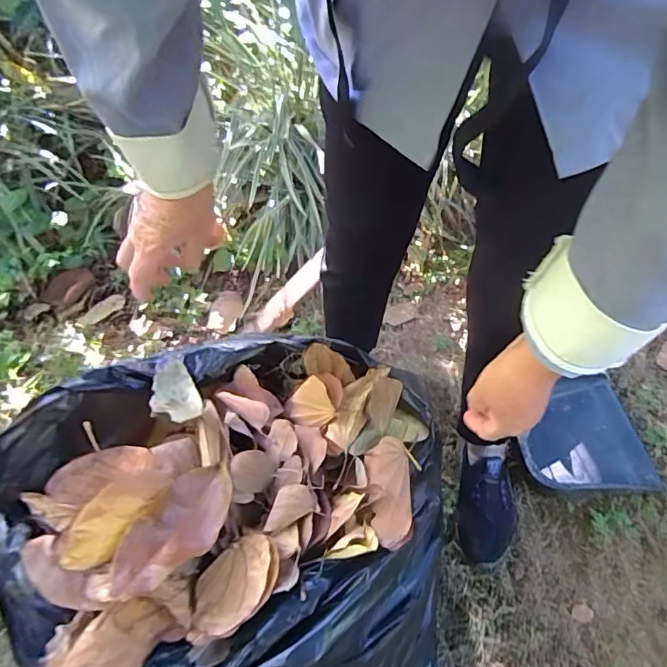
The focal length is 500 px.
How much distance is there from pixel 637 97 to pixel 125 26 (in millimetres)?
351

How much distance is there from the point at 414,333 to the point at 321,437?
64.7cm

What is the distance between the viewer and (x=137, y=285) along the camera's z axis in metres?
0.506

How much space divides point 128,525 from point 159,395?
0.424ft

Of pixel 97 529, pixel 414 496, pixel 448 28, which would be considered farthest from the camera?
pixel 414 496

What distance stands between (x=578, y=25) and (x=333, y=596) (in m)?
0.480

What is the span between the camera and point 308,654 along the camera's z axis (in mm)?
422

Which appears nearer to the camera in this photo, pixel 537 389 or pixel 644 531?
pixel 537 389

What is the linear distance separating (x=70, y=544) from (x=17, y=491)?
5.14 inches

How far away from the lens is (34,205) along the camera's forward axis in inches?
50.60

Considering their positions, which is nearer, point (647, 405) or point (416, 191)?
point (416, 191)

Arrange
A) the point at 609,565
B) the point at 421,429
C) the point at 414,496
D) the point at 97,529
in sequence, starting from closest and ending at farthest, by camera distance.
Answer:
the point at 97,529 < the point at 414,496 < the point at 421,429 < the point at 609,565

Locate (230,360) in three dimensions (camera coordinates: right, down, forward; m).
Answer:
(-0.103, 0.028, 0.563)

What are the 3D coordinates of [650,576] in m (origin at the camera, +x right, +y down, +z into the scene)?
(0.493, 0.377, 0.708)

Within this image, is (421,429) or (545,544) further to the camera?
(545,544)

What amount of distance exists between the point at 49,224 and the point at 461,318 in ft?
3.204

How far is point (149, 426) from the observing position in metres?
0.630

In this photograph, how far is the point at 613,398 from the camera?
2.962 feet

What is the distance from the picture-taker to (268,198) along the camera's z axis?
3.883 feet

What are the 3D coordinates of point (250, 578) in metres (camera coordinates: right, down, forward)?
(-0.063, 0.202, 0.434)

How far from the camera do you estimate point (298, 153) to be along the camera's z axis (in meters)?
1.138

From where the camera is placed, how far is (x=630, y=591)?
2.271ft

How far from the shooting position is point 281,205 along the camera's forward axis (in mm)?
1178
